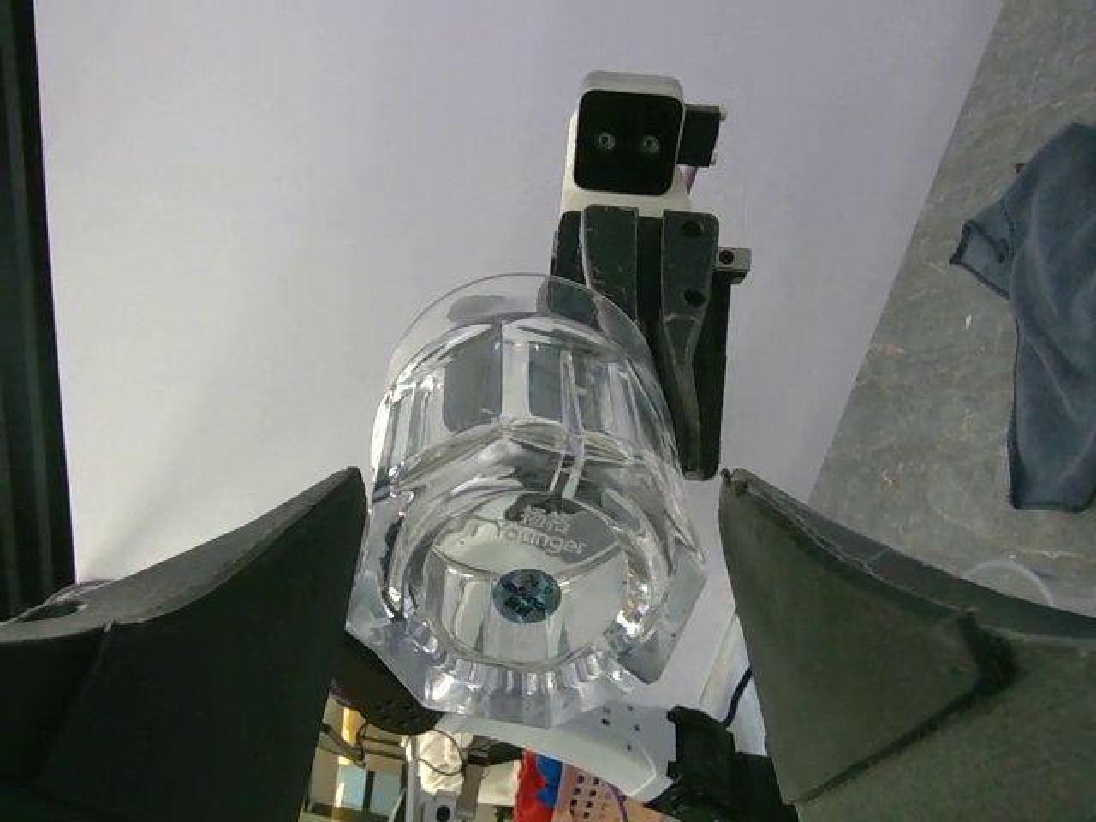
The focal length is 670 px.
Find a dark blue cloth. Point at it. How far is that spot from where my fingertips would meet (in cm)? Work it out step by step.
Where the fingertips would meet: pixel (539, 489), depth ~ 14.9 cm
Dark blue cloth: pixel (1030, 247), depth ~ 41.5 cm
Forward = object depth - fingertip depth = 41.5 - 14.9 = 26.6 cm
Right of the fingertips ~ 30.5 cm
Down from the fingertips ~ -12.1 cm
Total distance = sqrt(forward**2 + right**2 + down**2) = sqrt(26.6**2 + 30.5**2 + (-12.1)**2) = 42.2 cm
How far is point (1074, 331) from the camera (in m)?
0.377
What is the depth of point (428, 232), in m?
0.736
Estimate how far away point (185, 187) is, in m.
0.736
